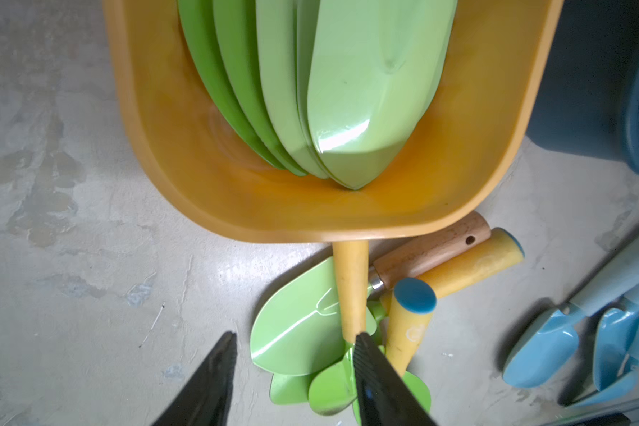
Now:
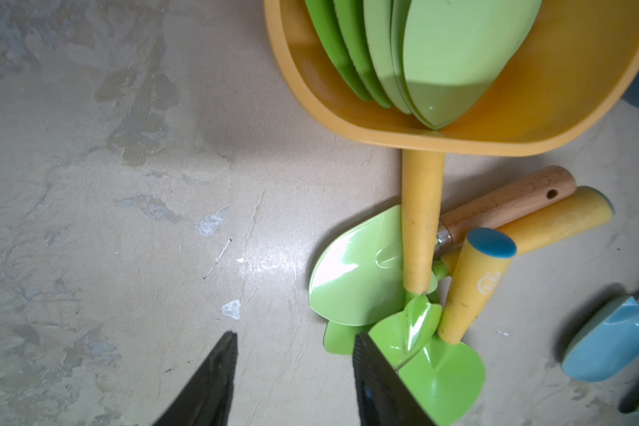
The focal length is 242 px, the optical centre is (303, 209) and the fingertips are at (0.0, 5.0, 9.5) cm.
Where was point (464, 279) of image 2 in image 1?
[395, 327]
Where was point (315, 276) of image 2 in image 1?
[255, 333]
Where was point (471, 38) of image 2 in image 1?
[378, 108]
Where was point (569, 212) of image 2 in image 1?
[486, 256]
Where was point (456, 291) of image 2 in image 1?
[391, 335]
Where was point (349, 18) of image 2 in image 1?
[249, 99]
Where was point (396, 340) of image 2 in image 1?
[342, 385]
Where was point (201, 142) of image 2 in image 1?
[118, 216]
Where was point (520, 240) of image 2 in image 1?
[446, 283]
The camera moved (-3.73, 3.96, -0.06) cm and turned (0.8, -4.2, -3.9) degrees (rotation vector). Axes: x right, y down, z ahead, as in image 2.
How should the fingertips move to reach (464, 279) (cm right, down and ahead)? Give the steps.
In image 1: (395, 327)
Lens distortion: small
Corrected for the turn = (395, 327) rotated by (-0.8, 4.2, 3.9) degrees = (408, 342)
Disparity in y = 342 - 279 = 63 px
Pixels from centre = 342 - 209 = 133 px
Depth = (focal length * move down - pixels from centre * move ahead) / disparity = (242 * 3.96 - 133 * (-0.06)) / 63 = (958.32 - (-7.98)) / 63 = 966.3 / 63 = 15.3 cm
Right of the camera: about 10.3 cm
Down from the camera: about 4.2 cm
From the fingertips = (right, down, depth) - fingertips = (10.3, 4.2, 15.3) - (0.0, 5.0, 9.5) = (10.3, -0.8, 5.8) cm
Between the fingers? no
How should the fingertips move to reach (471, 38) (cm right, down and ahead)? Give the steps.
In image 1: (378, 108)
Lens distortion: small
Corrected for the turn = (378, 108) rotated by (-0.8, 4.2, 3.9) degrees = (404, 115)
Disparity in y = 115 - 38 = 77 px
Pixels from centre = 115 - 209 = -94 px
Depth = (focal length * move down - pixels from centre * move ahead) / disparity = (242 * 3.96 - (-94) * (-0.06)) / 77 = (958.32 - 5.64) / 77 = 952.68 / 77 = 12.4 cm
Right of the camera: about 8.7 cm
Down from the camera: about -8.2 cm
From the fingertips = (right, down, depth) - fingertips = (8.7, -8.2, 12.4) - (0.0, 5.0, 9.5) = (8.7, -13.2, 2.9) cm
Between the fingers? no
